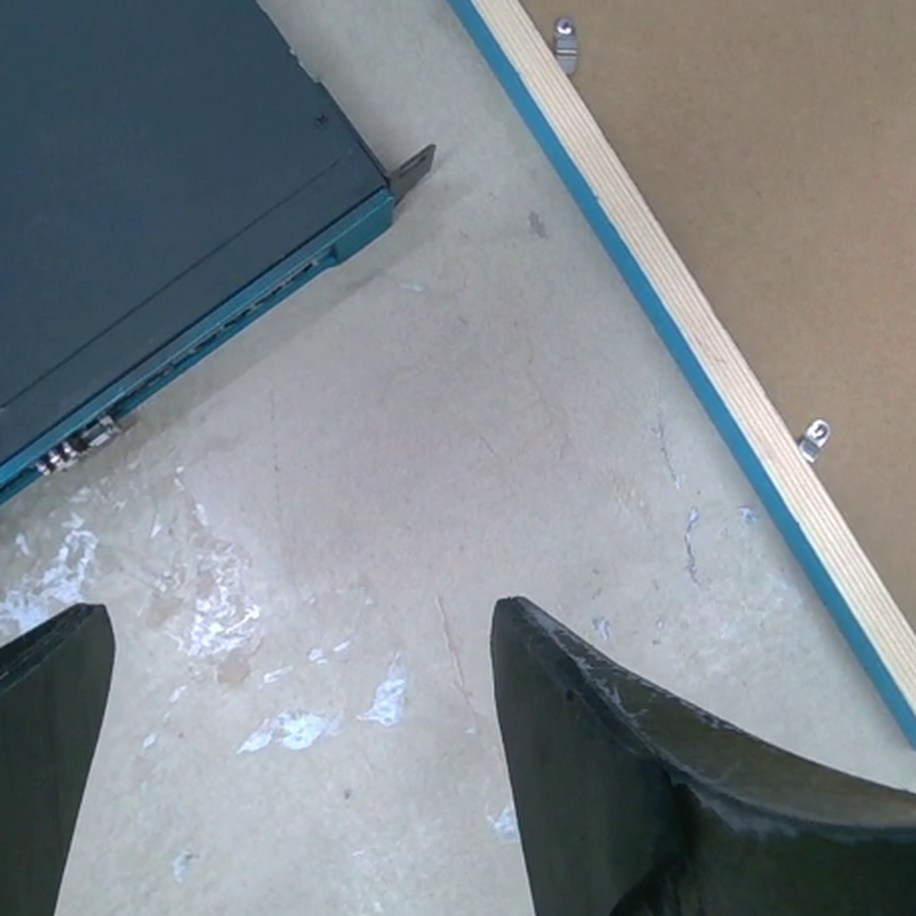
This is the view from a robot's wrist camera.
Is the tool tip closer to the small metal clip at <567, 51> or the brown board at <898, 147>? the small metal clip
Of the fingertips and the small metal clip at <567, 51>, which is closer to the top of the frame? the small metal clip at <567, 51>
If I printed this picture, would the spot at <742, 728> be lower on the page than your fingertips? yes
